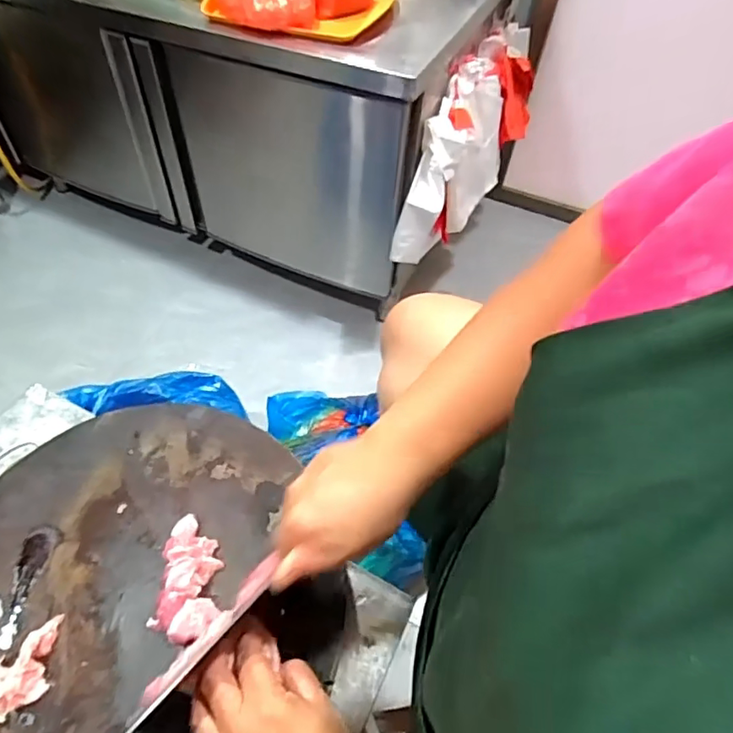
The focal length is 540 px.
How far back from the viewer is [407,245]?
1.21 metres

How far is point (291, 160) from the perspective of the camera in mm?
1236

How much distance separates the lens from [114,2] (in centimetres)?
118.7

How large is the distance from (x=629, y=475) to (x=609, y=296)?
0.08 meters

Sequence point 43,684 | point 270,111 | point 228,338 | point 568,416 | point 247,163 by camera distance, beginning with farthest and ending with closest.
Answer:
point 228,338 > point 247,163 > point 270,111 > point 43,684 > point 568,416

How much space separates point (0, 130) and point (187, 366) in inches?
39.96

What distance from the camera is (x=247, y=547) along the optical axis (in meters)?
0.47

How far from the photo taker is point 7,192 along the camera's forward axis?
5.945 feet

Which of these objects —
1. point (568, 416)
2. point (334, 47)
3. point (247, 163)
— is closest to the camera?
point (568, 416)

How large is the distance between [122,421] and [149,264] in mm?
1393

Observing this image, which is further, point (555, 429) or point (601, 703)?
point (555, 429)

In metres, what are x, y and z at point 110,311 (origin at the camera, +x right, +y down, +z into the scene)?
(-0.846, -0.182, 1.702)

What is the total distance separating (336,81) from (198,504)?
839 millimetres

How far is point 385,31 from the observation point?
1.02 m

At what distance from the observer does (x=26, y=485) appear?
49.2cm

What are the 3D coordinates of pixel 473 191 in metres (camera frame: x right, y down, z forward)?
(0.251, -0.419, 1.287)

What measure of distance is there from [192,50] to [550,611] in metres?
1.24

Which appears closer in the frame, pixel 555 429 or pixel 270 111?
pixel 555 429

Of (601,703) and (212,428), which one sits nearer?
(601,703)

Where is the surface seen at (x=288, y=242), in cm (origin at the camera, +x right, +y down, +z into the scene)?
(-21.5, -33.7, 143.4)

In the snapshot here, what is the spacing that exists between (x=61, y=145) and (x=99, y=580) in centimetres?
175.3

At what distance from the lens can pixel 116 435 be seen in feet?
1.72

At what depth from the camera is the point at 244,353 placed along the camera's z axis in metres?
1.52
